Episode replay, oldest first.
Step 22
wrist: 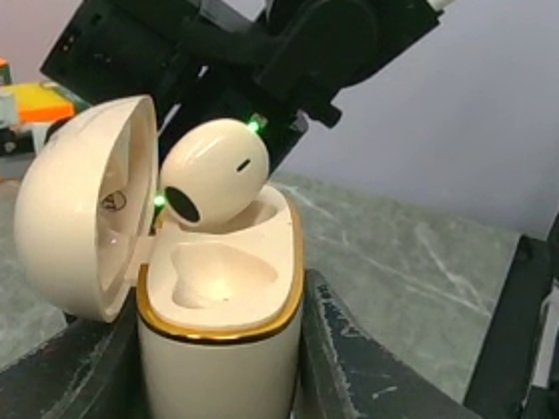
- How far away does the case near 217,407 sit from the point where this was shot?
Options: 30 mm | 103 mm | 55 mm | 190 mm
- 103 mm
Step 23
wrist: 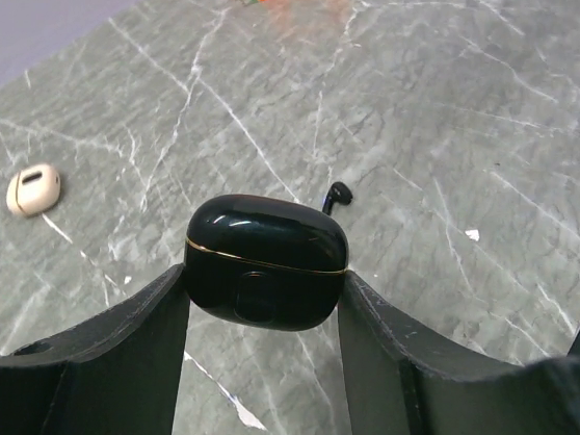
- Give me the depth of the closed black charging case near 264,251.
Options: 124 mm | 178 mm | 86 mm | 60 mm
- 124 mm
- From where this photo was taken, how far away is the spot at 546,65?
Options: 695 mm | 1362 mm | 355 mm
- 355 mm
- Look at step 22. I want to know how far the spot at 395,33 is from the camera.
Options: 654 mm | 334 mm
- 334 mm
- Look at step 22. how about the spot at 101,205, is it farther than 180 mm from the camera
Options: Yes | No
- No
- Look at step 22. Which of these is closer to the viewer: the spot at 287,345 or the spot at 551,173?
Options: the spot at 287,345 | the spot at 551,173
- the spot at 287,345
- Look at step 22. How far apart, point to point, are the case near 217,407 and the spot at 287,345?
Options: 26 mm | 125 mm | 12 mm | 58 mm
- 12 mm
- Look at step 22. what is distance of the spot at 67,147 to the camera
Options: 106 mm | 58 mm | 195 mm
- 106 mm
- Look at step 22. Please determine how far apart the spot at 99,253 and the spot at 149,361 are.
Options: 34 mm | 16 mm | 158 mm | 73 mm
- 16 mm
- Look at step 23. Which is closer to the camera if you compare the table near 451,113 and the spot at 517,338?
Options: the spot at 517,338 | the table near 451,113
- the spot at 517,338
